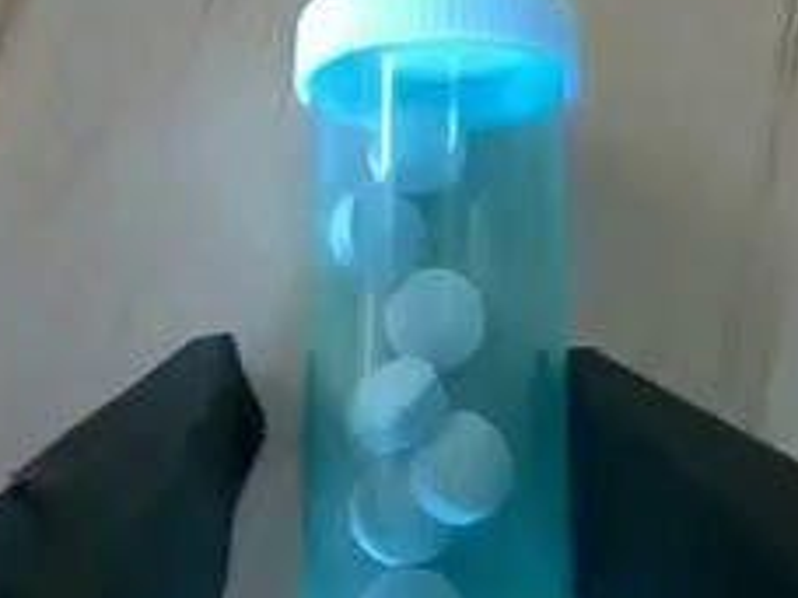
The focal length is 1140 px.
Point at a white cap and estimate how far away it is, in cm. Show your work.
Position in the image: (432, 5)
Endpoints: (298, 35), (575, 32)
Span in the image = sqrt((575 - 298)^2 + (35 - 32)^2) = 277 px
True span: about 2.2 cm
Distance = focal length * true span / span in the image = 1140 * 2.2 / 277 = 9.1 cm
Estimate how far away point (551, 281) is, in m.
0.091
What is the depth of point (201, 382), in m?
0.095
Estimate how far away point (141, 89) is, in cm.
10.7
